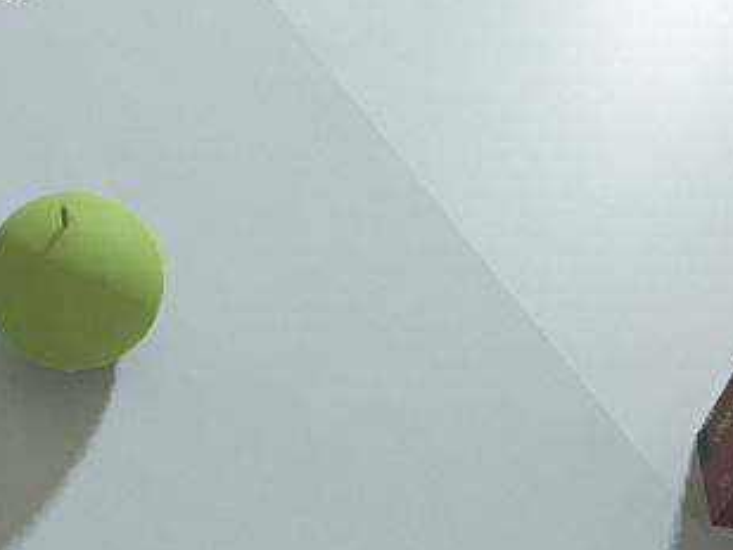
The straight-line distance between the surface at column 409, row 515 and the surface at column 72, row 202 is 17.0 cm.
Going straight from the surface at column 77, row 242 to the surface at column 126, row 233 covers 2.0 cm.
Comparing the surface at column 77, row 242 with the surface at column 525, row 100, the object at greater depth is the surface at column 525, row 100.
The surface at column 72, row 202 sits 43.1 cm from the camera.
The z-distance from the camera to the surface at column 110, row 164 is 53.2 cm.
